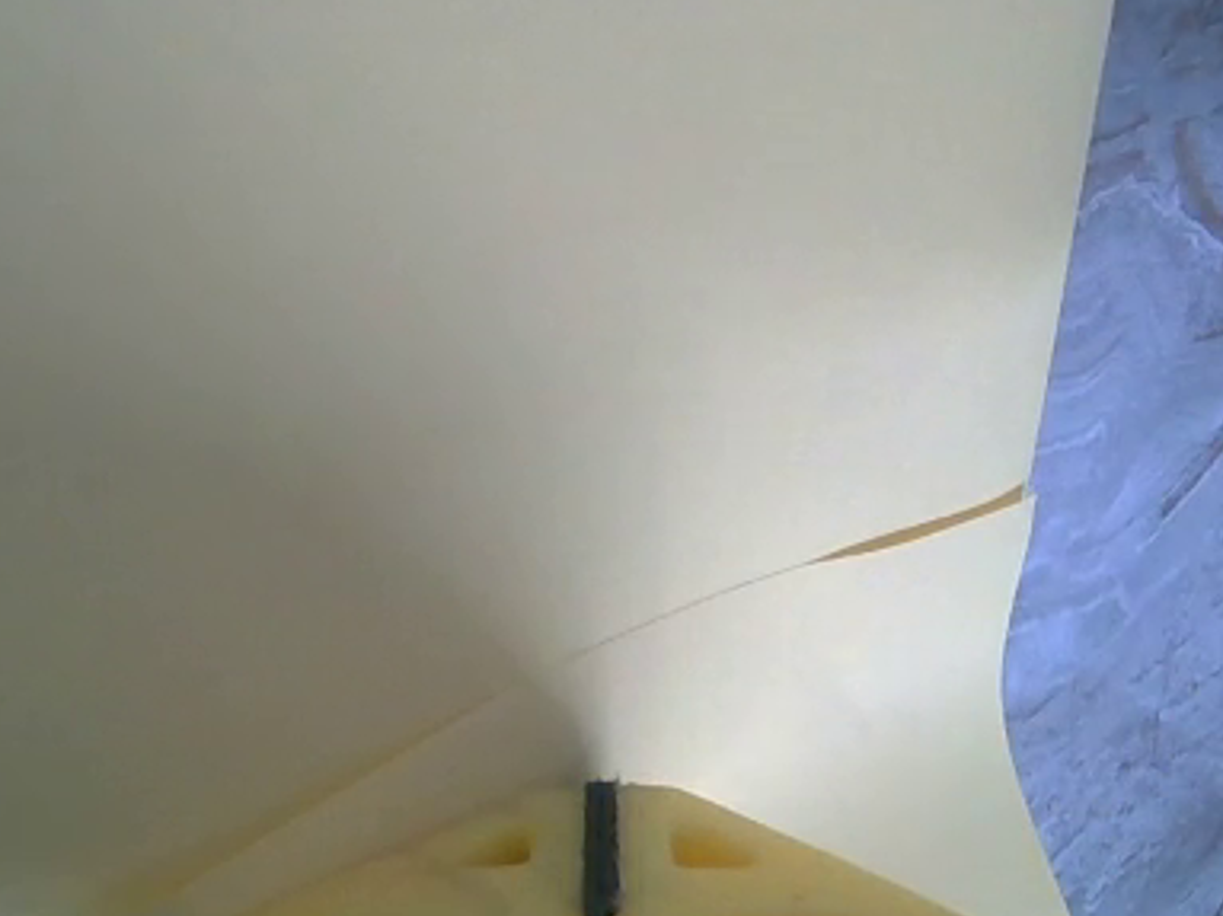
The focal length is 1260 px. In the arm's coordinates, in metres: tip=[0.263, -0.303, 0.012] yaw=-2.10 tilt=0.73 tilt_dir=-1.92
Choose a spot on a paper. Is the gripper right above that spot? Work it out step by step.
Paper: pixel (439, 110)
Going straight down, the gripper lands at: (572, 845)
Error right in the picture ≈ -0.011 m
Error up in the picture ≈ 0.056 m
Picture right, in the arm's axes = (cos(yaw), sin(yaw)) = (cos(-2.10), sin(-2.10)) = (-0.505, -0.863)
Picture up, in the arm's axes = (-sin(yaw), cos(yaw)) = (0.863, -0.505)
Move = error right × picture right + error up × picture up = -0.011 × (-0.505, -0.863) + 0.056 × (0.863, -0.505) = (0.054, -0.019) m
New position = tip + move = (0.263, -0.303) + (0.054, -0.019) = (0.317, -0.322) m
Length of the move = √(0.054² + (-0.019)²) = 0.057 m
Lined up (within 0.02 m)? 0.057 ≥ 0.02, so no
